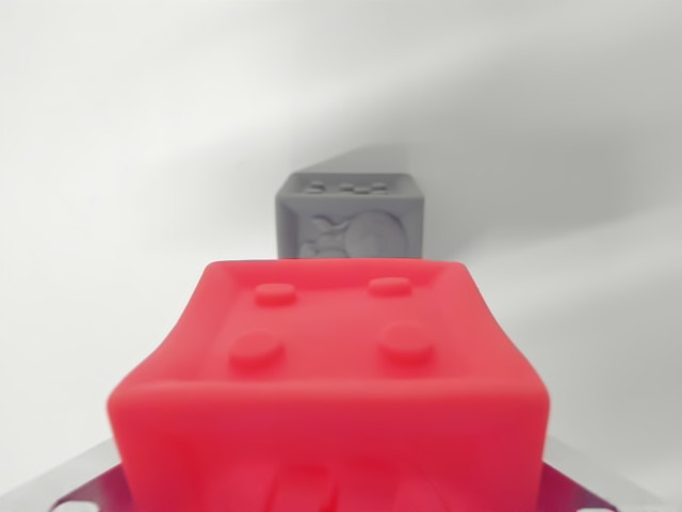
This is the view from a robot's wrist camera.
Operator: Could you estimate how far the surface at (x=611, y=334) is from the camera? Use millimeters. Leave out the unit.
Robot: 267
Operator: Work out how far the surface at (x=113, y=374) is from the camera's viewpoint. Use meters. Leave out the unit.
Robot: 0.275
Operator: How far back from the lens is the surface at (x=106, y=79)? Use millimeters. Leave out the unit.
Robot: 231
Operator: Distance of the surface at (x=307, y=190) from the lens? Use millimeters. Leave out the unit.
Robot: 211
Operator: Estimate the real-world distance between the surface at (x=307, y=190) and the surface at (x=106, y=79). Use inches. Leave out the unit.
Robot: 4.0
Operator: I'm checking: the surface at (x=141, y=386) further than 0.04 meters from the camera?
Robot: Yes.
